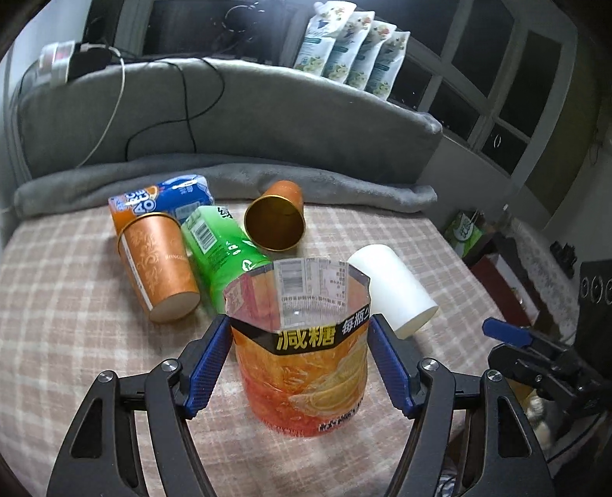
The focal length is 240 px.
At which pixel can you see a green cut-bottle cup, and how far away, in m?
(223, 250), 0.196 m

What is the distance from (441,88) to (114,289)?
1.763 meters

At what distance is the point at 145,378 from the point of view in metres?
0.064

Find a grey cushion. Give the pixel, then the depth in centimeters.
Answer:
(227, 114), 29.3 centimeters

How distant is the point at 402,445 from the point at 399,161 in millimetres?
493

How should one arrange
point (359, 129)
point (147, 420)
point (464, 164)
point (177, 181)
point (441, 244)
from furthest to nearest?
point (464, 164) → point (441, 244) → point (359, 129) → point (177, 181) → point (147, 420)

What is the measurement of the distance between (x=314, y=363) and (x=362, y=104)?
0.398 metres

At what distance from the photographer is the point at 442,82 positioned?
1.056 m

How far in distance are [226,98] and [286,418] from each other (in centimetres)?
35.9

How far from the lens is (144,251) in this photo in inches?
6.61

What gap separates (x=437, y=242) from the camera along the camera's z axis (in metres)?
0.436

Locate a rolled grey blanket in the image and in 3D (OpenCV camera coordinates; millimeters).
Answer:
(324, 184), at (31, -106, 383)

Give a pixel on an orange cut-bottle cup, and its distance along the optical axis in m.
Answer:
(305, 366), 0.088 m

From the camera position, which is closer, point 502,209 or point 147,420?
point 147,420

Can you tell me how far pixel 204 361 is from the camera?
7.7 cm

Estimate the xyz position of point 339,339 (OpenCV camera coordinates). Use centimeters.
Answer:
(1.4, 3.6, 9.1)

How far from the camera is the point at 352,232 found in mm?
374

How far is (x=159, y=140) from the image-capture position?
0.279 m

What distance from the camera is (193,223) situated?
0.711 feet

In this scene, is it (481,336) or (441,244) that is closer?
(481,336)

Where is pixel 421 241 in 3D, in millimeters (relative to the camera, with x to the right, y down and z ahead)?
(219, -14, 418)
